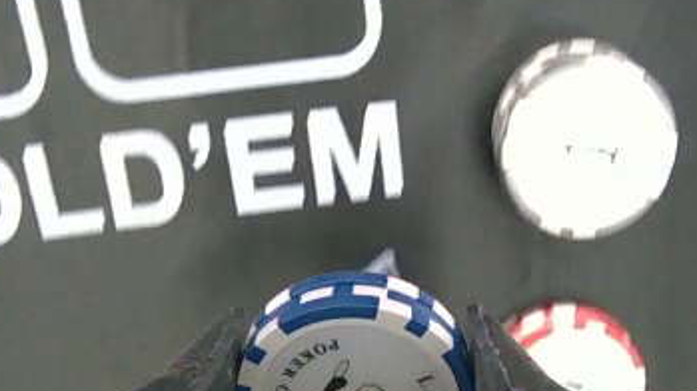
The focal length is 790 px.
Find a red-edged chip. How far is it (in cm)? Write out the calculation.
Location: (576, 342)
Opposite edges: (529, 312), (643, 389)
Size in the image = sqrt((643 - 529)**2 + (389 - 312)**2) = 138 px
Real size ~ 3.7 cm
Depth = focal length * real size / size in the image = 790 * 3.7 / 138 = 21.2 cm
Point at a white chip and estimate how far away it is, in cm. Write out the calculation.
Location: (584, 122)
Opposite edges: (514, 74), (648, 208)
Size in the image = sqrt((648 - 514)**2 + (208 - 74)**2) = 190 px
Real size ~ 4.4 cm
Depth = focal length * real size / size in the image = 790 * 4.4 / 190 = 18.3 cm
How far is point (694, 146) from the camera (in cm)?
19.9
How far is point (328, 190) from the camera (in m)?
0.20
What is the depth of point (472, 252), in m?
0.20
